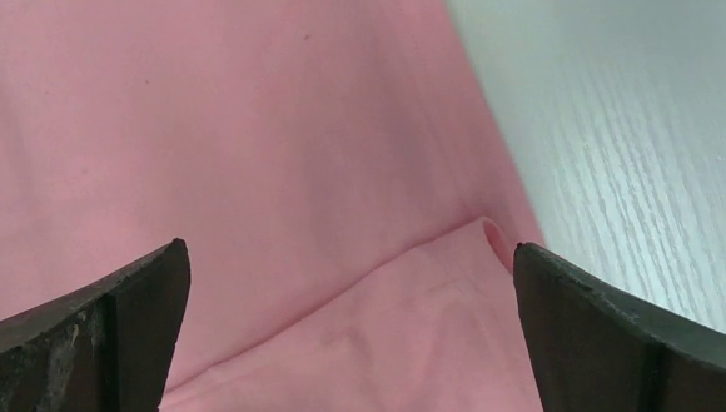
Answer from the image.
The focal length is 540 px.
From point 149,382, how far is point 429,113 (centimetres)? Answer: 14 centimetres
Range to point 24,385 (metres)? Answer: 0.08 metres
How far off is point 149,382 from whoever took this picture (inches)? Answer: 5 inches
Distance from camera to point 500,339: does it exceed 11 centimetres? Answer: Yes
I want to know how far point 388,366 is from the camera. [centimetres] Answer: 23 centimetres
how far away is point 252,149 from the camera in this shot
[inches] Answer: 9 inches
